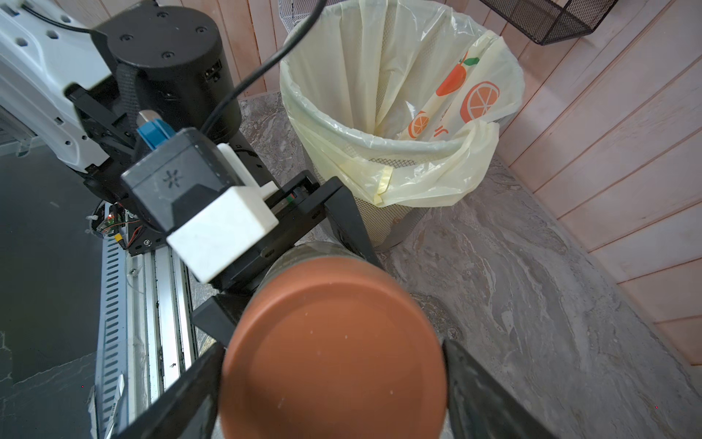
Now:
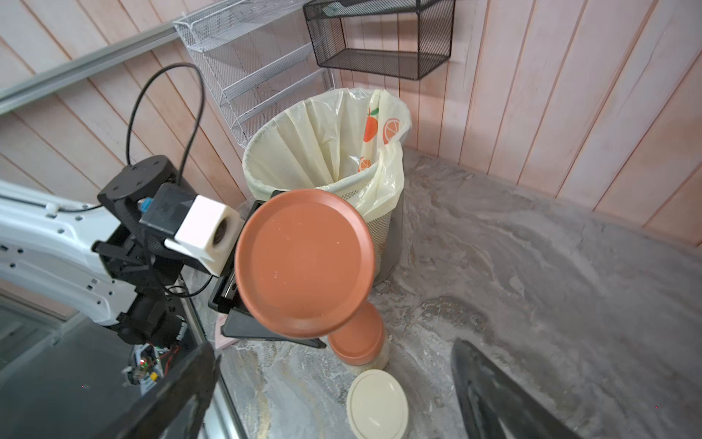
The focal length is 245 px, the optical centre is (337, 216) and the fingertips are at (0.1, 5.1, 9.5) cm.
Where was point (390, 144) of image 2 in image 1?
[486, 123]
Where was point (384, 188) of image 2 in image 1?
[452, 178]
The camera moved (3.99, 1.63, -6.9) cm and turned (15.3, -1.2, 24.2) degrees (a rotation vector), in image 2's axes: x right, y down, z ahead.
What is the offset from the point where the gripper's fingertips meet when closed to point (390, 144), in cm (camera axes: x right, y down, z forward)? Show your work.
Match in image 1: (486, 123)
Lens distortion: small
Corrected for the turn = (486, 123) rotated by (-15.3, 1.2, -24.2) degrees = (445, 142)
Disparity in x = 445 - 390 = 55 px
Pixels from centre = 445 - 337 = 108 px
Depth = (focal length * move right - pixels from centre * move ahead) / disparity = (245 * 3.99 - 108 * (-6.9)) / 55 = (977.55 - (-745.2)) / 55 = 1722.75 / 55 = 31.3 cm
Right of the camera ≈ 6.9 cm
Down from the camera ≈ -8.6 cm
Offset = (right, down, depth) - fingertips = (6.9, -8.6, 31.3) - (0.1, 5.1, 9.5) = (6.8, -13.7, 21.8) cm
Between the fingers? no
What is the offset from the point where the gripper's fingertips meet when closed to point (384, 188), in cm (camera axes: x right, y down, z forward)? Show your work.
Match in image 1: (452, 178)
Lens distortion: small
Corrected for the turn = (452, 178) rotated by (-15.3, 1.2, -24.2) degrees = (443, 198)
Disparity in x = 443 - 384 = 59 px
Pixels from centre = 443 - 337 = 106 px
Depth = (focal length * move right - pixels from centre * move ahead) / disparity = (245 * 3.99 - 106 * (-6.9)) / 59 = (977.55 - (-731.4)) / 59 = 1708.95 / 59 = 29.0 cm
Right of the camera ≈ 5.6 cm
Down from the camera ≈ -3.1 cm
Offset = (right, down, depth) - fingertips = (5.6, -3.1, 29.0) - (0.1, 5.1, 9.5) = (5.5, -8.2, 19.5) cm
Between the fingers? no
